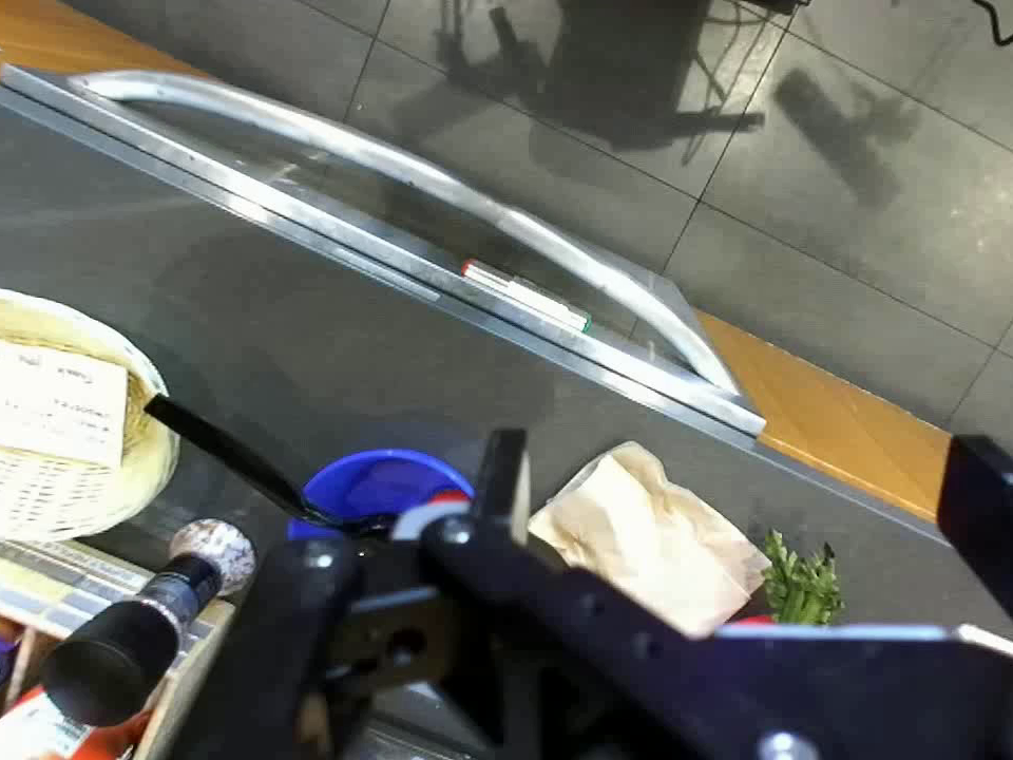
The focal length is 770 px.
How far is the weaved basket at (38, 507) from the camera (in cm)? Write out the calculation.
Actual size: about 16.3 cm
Edges: (50, 301), (50, 542)
Apparent size = 542 - 301 = 241 px
Distance = focal length * actual size / apparent size = 770 * 16.3 / 241 = 52.1 cm
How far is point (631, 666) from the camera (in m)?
0.081
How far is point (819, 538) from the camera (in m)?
0.563
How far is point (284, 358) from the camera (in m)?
0.531
